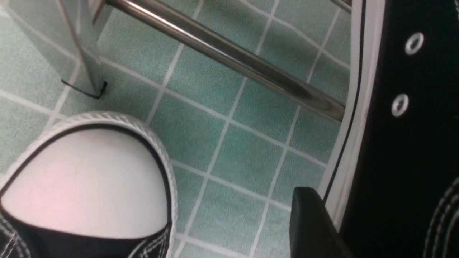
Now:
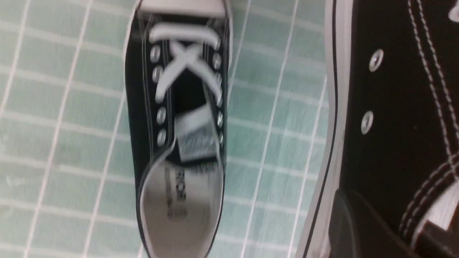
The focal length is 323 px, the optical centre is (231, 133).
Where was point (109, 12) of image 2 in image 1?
out of view
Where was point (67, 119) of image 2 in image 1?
out of view
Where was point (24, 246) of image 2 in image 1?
out of view
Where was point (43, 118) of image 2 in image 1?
out of view
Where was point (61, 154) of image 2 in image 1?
out of view
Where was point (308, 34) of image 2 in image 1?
[282, 223]
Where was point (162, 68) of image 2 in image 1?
out of view
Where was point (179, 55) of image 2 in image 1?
out of view
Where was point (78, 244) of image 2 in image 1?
out of view
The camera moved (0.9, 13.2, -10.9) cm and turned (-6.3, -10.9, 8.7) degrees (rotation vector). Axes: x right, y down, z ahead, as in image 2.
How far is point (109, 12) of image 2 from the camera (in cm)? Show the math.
Match in image 1: out of view, so can't triangulate
Depth by eye ~ 30.4 cm
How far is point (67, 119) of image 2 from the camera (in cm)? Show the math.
Match in image 1: out of view, so can't triangulate
Depth by eye ~ 29.5 cm
